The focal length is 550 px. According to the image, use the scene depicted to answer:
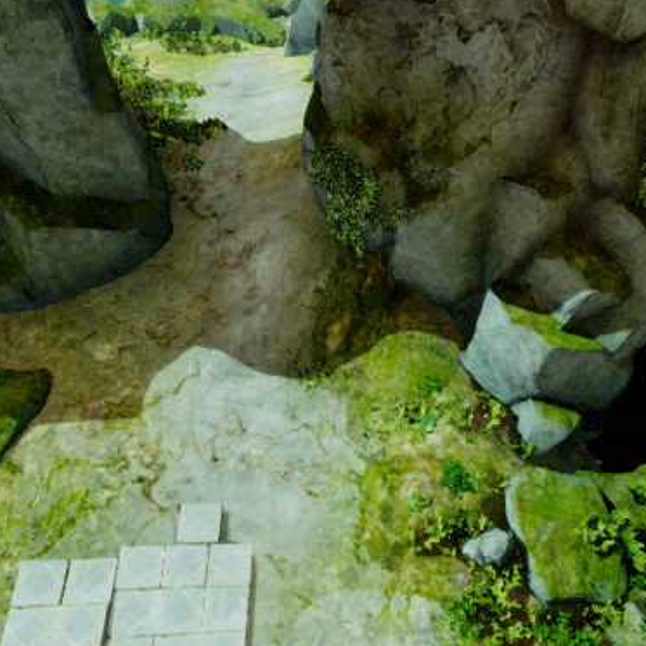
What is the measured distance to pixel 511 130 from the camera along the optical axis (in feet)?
33.1

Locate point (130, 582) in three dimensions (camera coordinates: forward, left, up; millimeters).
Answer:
(10367, 3476, -4813)

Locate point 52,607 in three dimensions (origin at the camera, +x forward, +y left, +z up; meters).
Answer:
(10.06, 4.67, -5.03)

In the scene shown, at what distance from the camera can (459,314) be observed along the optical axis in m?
11.9

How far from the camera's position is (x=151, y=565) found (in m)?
10.6

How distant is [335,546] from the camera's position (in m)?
10.8

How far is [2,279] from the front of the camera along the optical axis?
1345 cm

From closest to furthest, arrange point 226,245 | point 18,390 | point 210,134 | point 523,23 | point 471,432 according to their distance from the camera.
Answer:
point 523,23
point 471,432
point 18,390
point 226,245
point 210,134

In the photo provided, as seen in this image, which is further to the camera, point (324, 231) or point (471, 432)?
point (324, 231)

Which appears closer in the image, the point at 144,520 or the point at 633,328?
the point at 633,328

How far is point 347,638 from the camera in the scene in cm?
986

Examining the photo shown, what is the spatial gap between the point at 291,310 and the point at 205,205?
4.42 meters

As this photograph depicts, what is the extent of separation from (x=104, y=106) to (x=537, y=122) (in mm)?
9012

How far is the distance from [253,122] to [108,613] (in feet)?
43.6

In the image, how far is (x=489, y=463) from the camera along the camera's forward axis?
35.8ft

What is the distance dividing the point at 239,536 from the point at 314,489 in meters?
1.74

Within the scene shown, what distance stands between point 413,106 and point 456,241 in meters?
2.65

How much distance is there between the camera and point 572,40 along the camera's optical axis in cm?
917

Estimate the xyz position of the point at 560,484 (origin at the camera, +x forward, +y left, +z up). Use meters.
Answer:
(10.56, -4.91, -3.32)

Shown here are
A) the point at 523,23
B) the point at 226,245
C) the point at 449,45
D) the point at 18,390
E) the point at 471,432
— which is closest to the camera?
the point at 523,23

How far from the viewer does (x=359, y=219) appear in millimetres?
11531

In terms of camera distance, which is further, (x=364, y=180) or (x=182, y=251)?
(x=182, y=251)

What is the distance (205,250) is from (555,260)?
29.0 feet
